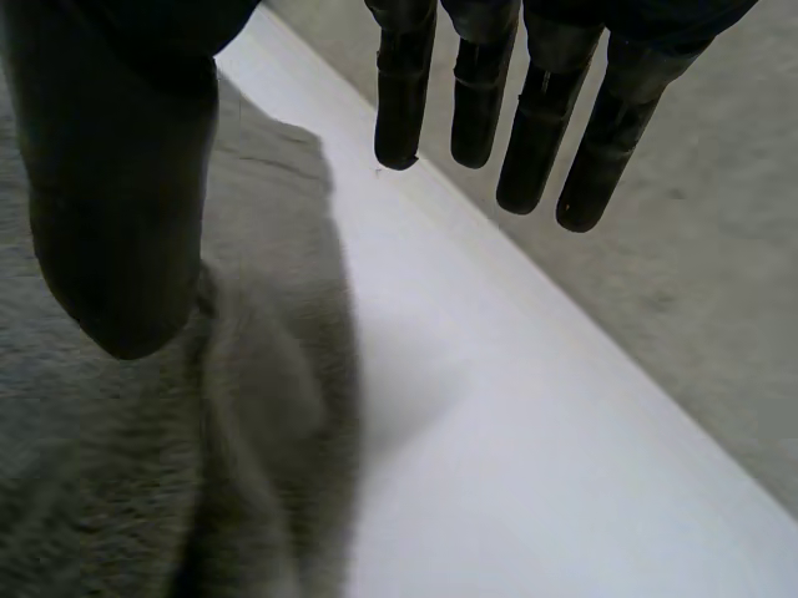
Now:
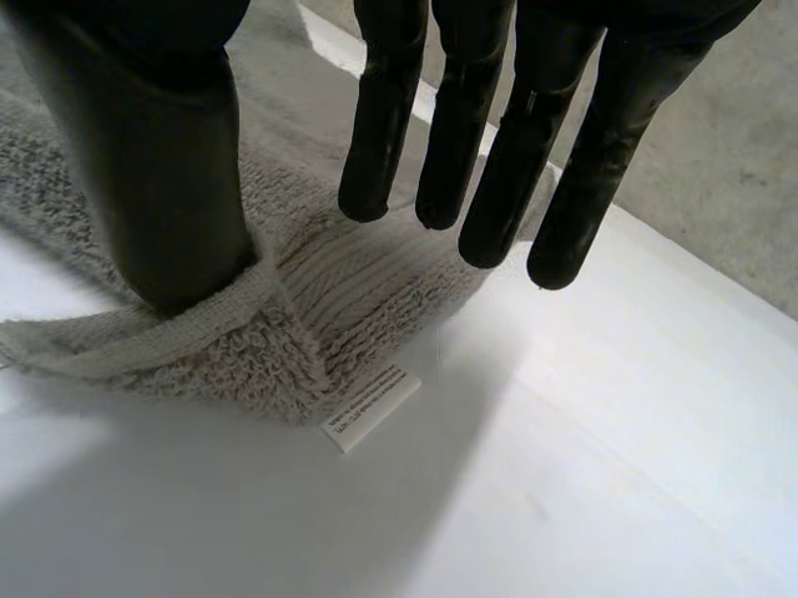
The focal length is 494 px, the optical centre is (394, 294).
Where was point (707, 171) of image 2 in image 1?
[796, 400]
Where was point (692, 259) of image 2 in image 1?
[762, 499]
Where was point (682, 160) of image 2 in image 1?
[767, 379]
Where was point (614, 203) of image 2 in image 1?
[675, 403]
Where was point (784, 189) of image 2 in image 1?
out of view
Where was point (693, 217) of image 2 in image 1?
[770, 446]
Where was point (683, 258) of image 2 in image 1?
[752, 498]
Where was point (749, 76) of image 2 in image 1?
out of view
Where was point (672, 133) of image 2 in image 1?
[760, 347]
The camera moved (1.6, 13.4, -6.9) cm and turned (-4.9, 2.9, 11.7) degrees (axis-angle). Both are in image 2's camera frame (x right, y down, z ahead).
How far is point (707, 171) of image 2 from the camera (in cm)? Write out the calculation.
In image 1: (796, 400)
Lens distortion: small
With the camera's turn undone = (796, 400) rotated by (4.9, -2.9, -11.7) degrees = (762, 277)
Disparity in y = 277 - 171 = 106 px
Pixels from centre = 277 - 294 = -17 px
Depth = (focal length × move down - pixels from centre × move ahead) / disparity = (494 × 13.4 - (-17) × (-6.9)) / 106 = (6619.6 - 117.3) / 106 = 6502.3 / 106 = 61.3 cm
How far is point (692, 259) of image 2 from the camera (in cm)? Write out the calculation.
In image 1: (762, 499)
Lens distortion: small
With the camera's turn undone = (762, 499) rotated by (4.9, -2.9, -11.7) degrees = (744, 374)
Disparity in y = 374 - 259 = 115 px
Pixels from centre = 374 - 294 = 80 px
Depth = (focal length × move down - pixels from centre × move ahead) / disparity = (494 × 13.4 - 80 × (-6.9)) / 115 = (6619.6 - (-552)) / 115 = 7171.6 / 115 = 62.4 cm
